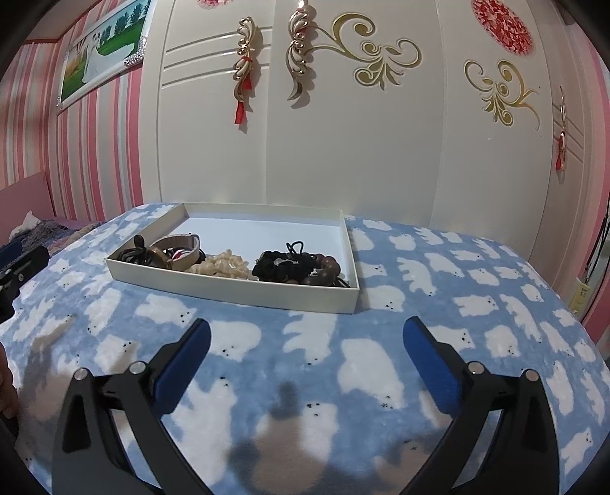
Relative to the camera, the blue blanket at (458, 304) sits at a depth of 10 inches.
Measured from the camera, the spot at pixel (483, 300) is 10 inches away.
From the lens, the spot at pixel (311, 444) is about 4 inches away.
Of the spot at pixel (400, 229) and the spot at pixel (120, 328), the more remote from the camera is the spot at pixel (400, 229).
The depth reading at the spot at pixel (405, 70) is 14 inches.
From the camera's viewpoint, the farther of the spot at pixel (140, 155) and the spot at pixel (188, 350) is the spot at pixel (140, 155).
